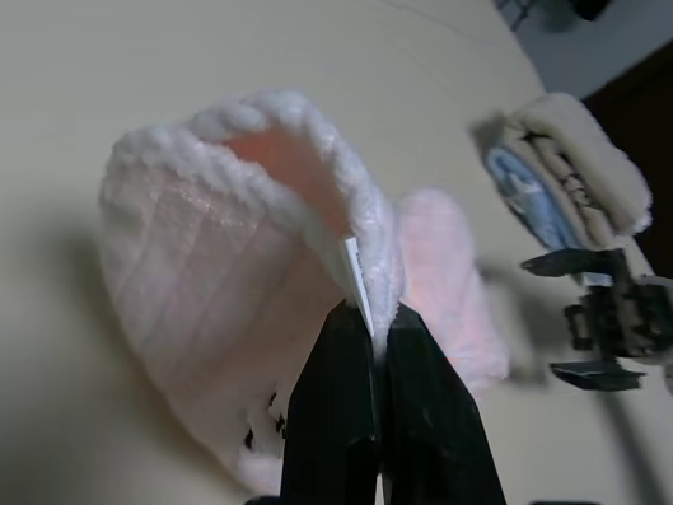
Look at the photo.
> depth from camera for the surface at 363,289
Looks like 9.8 cm.
> Work out how far the surface at 429,36 is from the camera's viewpoint.
Approximately 60.0 cm.
> Which would the camera see as farther away: the surface at 93,294 or the surface at 634,495?
The surface at 634,495.
> If I'm looking through this camera, how far away is the surface at 13,470?
Close to 17.2 cm.
> Compute the depth of the surface at 80,431 in camera coordinates.
It's about 19.1 cm away.
